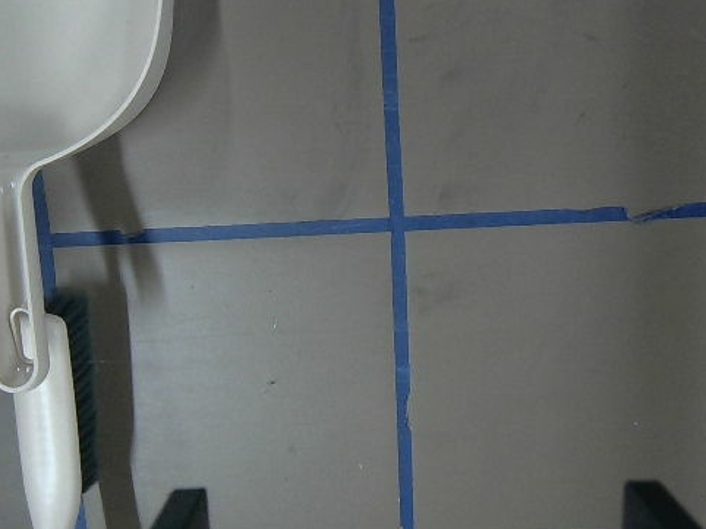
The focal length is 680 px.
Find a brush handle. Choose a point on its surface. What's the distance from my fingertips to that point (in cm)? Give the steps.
Where the fingertips would meet: at (413, 502), depth ~ 16.0 cm
Brush handle: at (46, 409), depth ~ 42.5 cm
Forward = object depth - fingertip depth = 42.5 - 16.0 = 26.5 cm
Right of the fingertips ~ -21.0 cm
Down from the fingertips ~ 3.7 cm
Distance = sqrt(forward**2 + right**2 + down**2) = sqrt(26.5**2 + (-21.0)**2 + 3.7**2) = 34.0 cm
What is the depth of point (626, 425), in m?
0.47
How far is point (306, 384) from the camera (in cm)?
47.5
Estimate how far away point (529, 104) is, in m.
0.44
